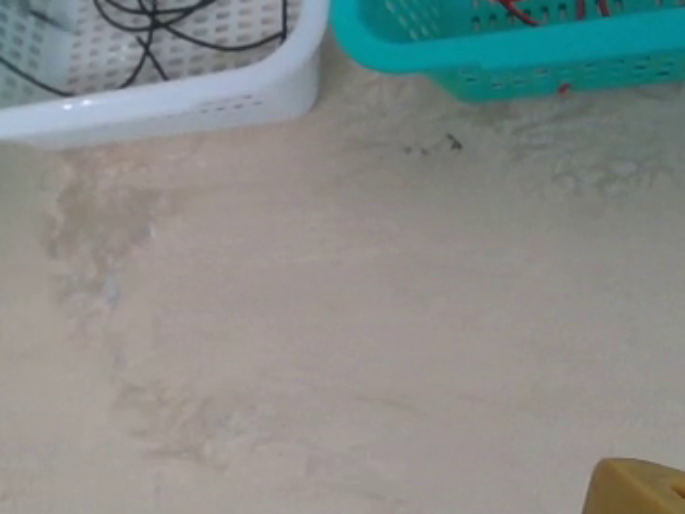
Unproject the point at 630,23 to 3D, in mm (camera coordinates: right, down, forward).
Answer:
(105, -86, 276)

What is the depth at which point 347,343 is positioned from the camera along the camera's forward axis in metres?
0.381

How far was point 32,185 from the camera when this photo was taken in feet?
1.540

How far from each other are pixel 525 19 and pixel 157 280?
25.1 cm

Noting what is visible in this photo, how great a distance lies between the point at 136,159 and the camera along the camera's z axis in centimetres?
45.1

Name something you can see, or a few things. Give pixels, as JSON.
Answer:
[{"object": "black cable", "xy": [146, 10]}]

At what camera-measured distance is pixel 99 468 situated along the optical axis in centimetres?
40.0

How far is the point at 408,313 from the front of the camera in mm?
377

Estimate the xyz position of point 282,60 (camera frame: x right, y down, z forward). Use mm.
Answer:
(-26, -85, 314)

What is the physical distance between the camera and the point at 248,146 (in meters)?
0.431

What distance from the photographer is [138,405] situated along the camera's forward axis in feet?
1.326

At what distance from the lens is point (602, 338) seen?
13.78 inches

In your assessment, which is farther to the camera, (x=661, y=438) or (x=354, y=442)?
(x=354, y=442)

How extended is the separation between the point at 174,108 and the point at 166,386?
0.527ft

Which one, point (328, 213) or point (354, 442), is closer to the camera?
point (354, 442)

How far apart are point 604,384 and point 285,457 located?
15.5 centimetres

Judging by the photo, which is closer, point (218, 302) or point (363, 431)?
point (363, 431)

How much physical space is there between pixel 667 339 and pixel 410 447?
0.413ft
